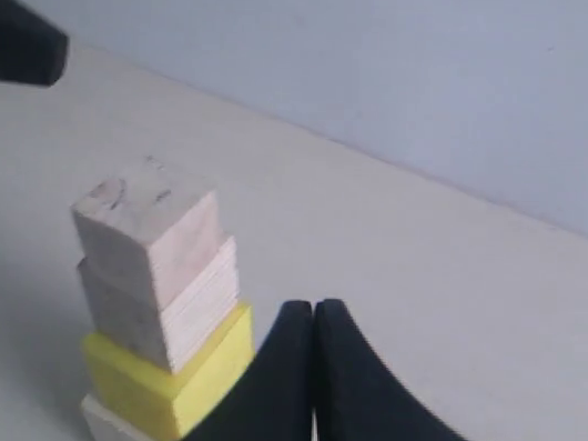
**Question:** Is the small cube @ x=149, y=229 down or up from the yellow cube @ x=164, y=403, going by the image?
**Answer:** up

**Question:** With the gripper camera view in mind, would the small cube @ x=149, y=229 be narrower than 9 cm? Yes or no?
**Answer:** Yes.

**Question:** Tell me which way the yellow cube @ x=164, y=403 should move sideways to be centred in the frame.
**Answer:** right

